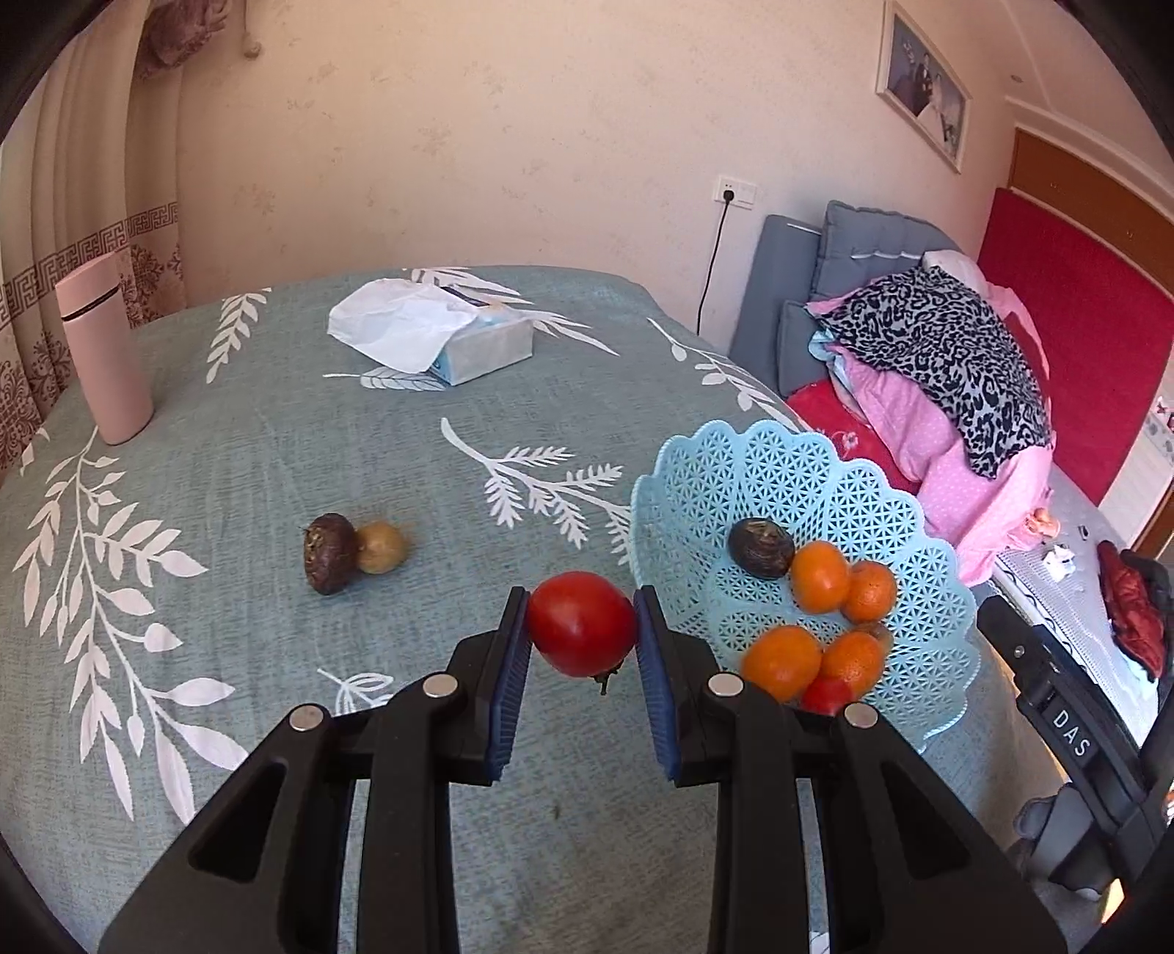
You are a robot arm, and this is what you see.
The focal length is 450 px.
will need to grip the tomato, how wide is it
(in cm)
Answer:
3.0
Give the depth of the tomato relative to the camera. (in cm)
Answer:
10.5
